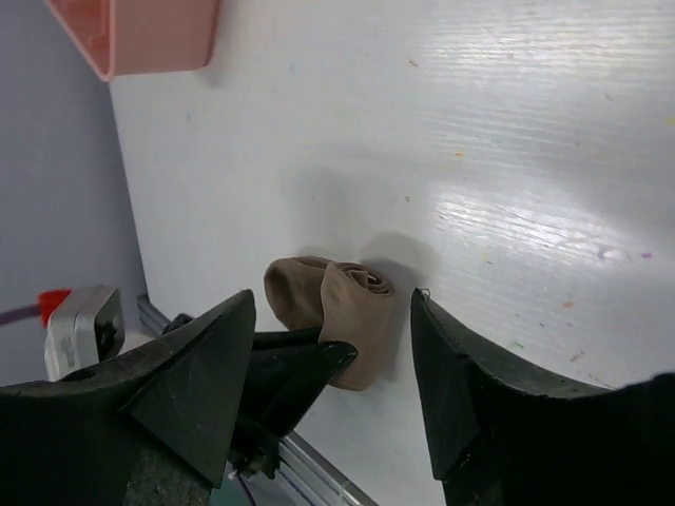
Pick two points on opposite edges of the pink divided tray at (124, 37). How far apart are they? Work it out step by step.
True size ≈ 11.7 cm
Edges: (73, 40), (212, 40)
Size in pixels = 212 - 73 = 139 px
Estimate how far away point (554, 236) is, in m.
0.196
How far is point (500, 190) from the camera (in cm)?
20.9
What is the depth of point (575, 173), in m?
0.182
